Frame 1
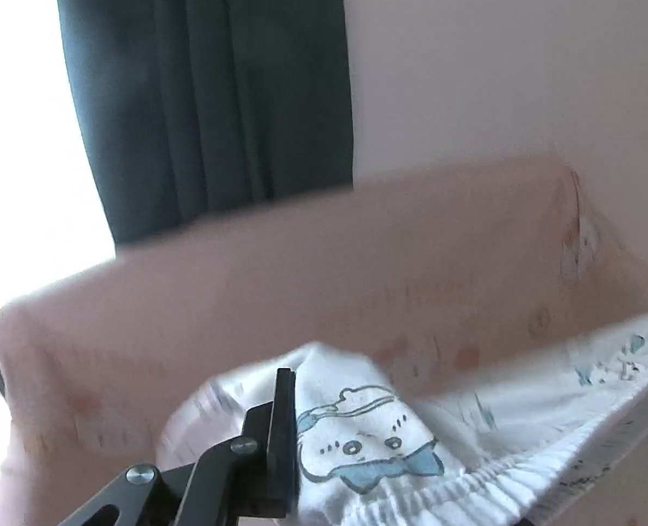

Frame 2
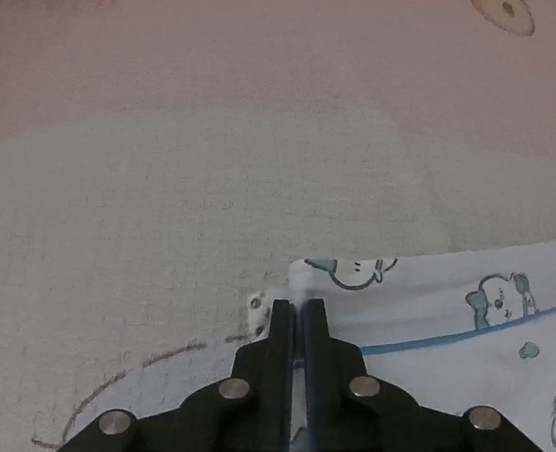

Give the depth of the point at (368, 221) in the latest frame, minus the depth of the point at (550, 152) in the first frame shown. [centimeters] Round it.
-41 centimeters
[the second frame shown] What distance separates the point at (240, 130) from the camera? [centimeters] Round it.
20 centimeters
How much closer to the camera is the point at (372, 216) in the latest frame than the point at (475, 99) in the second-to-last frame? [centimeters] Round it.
34 centimeters
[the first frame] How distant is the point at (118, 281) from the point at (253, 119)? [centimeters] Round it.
33 centimeters
